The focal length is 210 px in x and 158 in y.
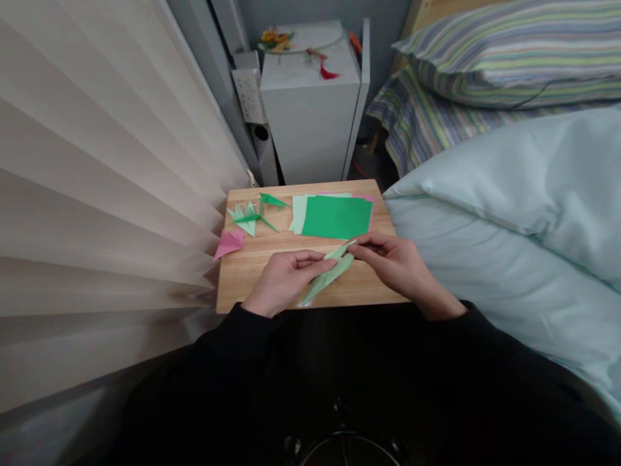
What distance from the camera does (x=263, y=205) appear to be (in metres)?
0.53

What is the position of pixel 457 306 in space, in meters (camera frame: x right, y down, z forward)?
(0.155, 0.104, 0.223)

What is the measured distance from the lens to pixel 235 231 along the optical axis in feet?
1.59

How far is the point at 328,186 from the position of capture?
552mm

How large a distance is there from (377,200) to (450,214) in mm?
163

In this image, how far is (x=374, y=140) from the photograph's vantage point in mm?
1139

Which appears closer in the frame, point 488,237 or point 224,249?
point 488,237

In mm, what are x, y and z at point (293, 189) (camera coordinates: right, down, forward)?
(-48, -157, 551)

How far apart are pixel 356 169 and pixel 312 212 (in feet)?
2.42

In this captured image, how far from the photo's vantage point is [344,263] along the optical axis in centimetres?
27.2

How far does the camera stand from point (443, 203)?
0.44m

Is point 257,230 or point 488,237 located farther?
point 257,230

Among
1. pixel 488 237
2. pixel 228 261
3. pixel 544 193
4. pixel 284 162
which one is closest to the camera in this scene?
pixel 544 193

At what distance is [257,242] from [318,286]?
25.6 centimetres

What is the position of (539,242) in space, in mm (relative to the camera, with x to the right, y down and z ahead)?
(352, 19, 331)

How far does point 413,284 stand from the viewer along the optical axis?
0.23m

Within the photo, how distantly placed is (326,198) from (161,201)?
35.3cm

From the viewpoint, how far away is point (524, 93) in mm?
488

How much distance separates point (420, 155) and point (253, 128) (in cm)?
56.6

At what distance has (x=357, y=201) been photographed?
0.52 metres

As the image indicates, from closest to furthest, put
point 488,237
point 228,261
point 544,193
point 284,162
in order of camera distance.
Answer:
point 544,193, point 488,237, point 228,261, point 284,162

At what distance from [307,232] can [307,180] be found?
45.4 centimetres

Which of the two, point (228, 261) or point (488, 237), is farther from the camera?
point (228, 261)
